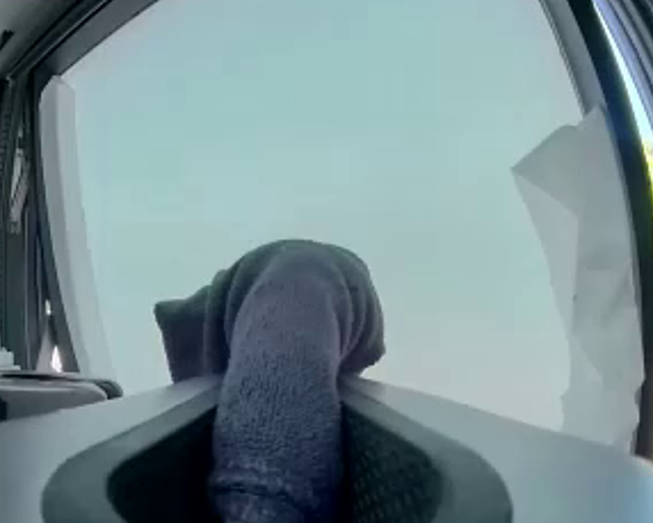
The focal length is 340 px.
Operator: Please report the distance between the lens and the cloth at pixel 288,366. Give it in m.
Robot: 0.089 m
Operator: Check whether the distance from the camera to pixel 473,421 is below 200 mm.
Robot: yes
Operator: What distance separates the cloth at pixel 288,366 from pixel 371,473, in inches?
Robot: 1.4 in
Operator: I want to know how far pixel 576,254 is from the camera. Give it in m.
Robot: 0.244 m
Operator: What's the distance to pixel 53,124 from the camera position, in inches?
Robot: 19.0 in
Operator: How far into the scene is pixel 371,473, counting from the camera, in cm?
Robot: 8.3 cm
